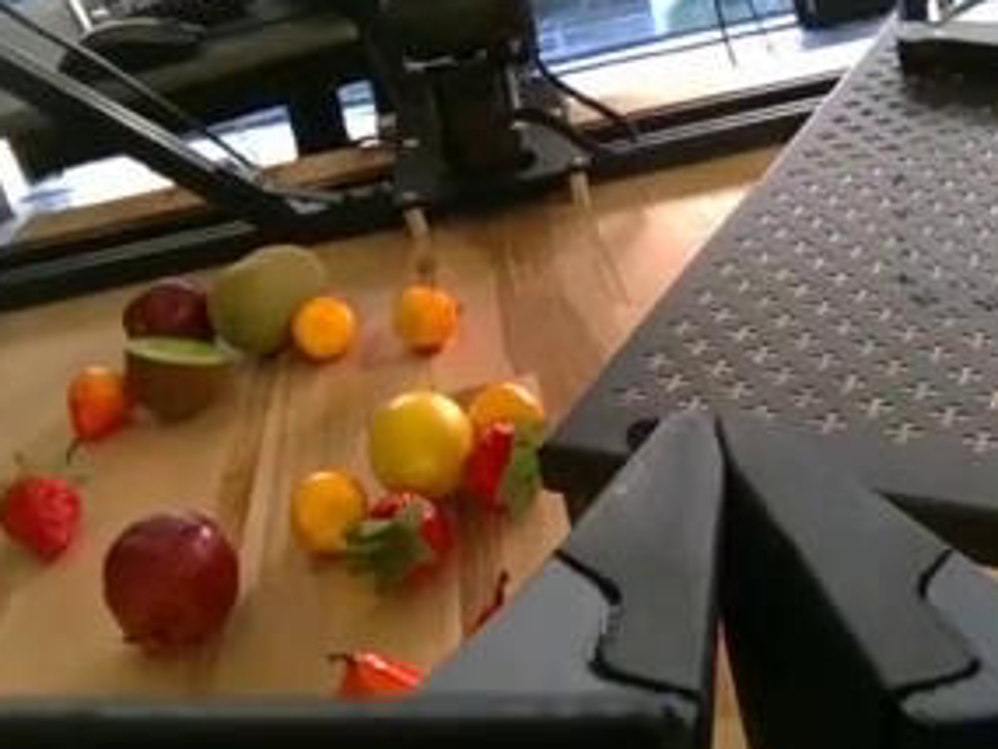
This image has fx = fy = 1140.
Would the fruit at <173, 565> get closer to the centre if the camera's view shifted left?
yes
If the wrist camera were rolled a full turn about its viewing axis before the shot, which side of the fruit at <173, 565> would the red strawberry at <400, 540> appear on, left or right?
right
